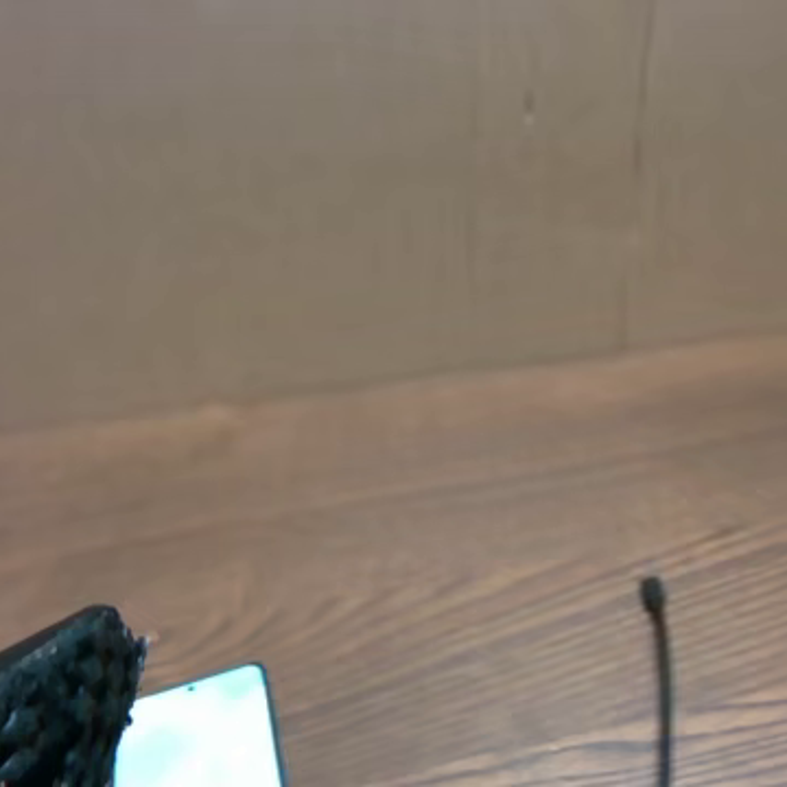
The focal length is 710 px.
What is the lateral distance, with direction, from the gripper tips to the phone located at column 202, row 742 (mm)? 133 mm left
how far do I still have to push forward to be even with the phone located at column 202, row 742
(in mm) approx. 161 mm
